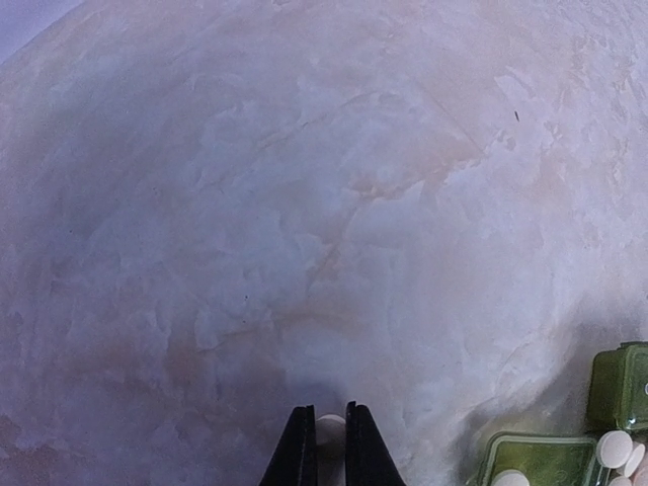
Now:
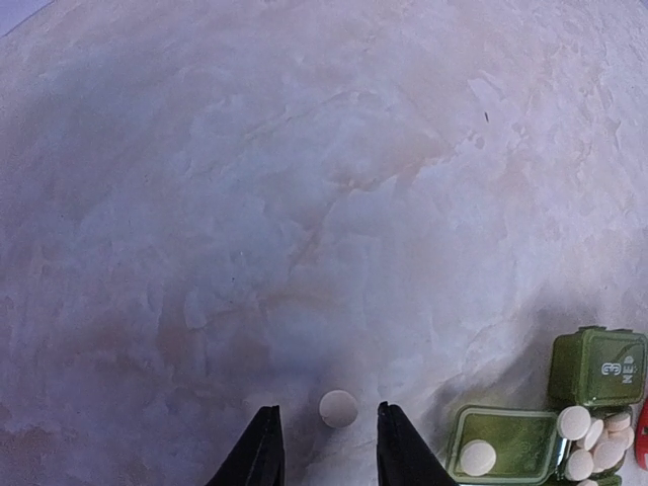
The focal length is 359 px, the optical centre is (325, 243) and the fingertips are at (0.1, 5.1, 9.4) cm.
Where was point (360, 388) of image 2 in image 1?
[383, 414]
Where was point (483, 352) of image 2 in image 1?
[518, 373]
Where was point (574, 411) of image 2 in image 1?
[615, 436]
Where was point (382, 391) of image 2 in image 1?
[407, 417]
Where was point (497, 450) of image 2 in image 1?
[531, 480]
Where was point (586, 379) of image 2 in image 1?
[628, 399]
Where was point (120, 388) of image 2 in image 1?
[129, 410]
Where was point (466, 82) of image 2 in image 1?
[493, 80]
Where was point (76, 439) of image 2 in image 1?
[84, 460]
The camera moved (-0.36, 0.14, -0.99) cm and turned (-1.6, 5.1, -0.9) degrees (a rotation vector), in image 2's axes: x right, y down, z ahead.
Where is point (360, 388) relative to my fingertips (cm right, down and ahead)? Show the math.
Same point in image 1: (383, 414)
Lens distortion: too large to triangulate
Depth by eye ≈ 11.1 cm
Right of the camera ≈ 1.1 cm
Down from the camera ≈ 4.8 cm
From the fingertips = (right, down, depth) − fingertips = (1.1, 4.8, 11.1) − (0.1, 5.1, 9.4) = (1.0, -0.3, 1.7) cm
Would the fingertips close on that exact spot? no
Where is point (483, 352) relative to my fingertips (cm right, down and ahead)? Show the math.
Same point in image 1: (518, 373)
Lens distortion: too large to triangulate
Depth by eye ≈ 11.8 cm
Right of the camera ≈ 5.8 cm
Down from the camera ≈ 4.0 cm
From the fingertips = (right, down, depth) − fingertips = (5.8, 4.0, 11.8) − (0.1, 5.1, 9.4) = (5.7, -1.1, 2.4) cm
Would the fingertips close on that exact spot? no
